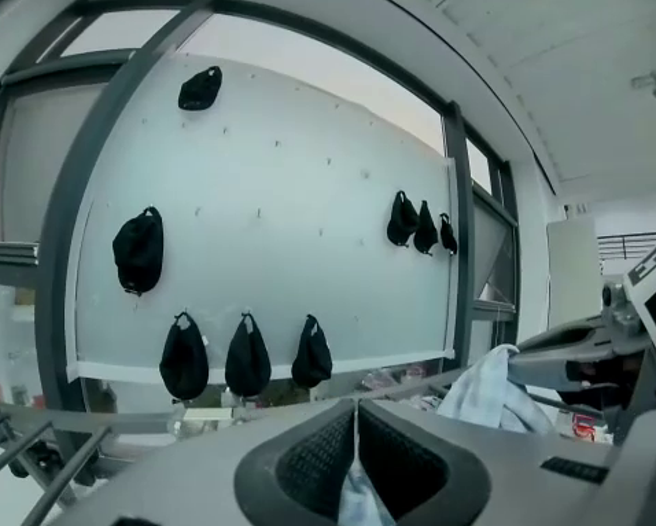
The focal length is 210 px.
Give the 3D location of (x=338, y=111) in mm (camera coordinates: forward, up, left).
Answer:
(873, 698, -32)

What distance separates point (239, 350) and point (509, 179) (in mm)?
2498

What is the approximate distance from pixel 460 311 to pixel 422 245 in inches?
17.24

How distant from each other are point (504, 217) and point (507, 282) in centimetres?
56.2

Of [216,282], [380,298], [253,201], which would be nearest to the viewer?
[216,282]

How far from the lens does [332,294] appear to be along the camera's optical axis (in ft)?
2.481

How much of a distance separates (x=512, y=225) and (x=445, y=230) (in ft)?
3.537

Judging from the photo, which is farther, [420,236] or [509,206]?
[509,206]

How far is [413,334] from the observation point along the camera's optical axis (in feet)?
2.958

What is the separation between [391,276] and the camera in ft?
2.874

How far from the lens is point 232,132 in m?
0.678

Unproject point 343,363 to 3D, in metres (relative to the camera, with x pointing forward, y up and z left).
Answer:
(0.737, -0.385, -0.056)

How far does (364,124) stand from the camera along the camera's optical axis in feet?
3.034

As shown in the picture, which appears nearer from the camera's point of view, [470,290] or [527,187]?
[470,290]

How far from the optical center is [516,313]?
4.322 ft

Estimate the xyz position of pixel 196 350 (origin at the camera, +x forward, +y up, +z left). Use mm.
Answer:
(520, -238, 383)

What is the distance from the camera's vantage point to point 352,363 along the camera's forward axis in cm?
75.2

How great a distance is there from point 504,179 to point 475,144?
49.1cm

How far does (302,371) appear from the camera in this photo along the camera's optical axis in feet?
2.068

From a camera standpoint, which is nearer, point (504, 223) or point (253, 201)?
point (253, 201)

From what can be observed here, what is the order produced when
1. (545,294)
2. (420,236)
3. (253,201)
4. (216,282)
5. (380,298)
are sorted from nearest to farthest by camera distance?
1. (216,282)
2. (253,201)
3. (380,298)
4. (420,236)
5. (545,294)

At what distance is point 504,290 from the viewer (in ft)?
4.661

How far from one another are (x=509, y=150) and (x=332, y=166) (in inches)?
75.76
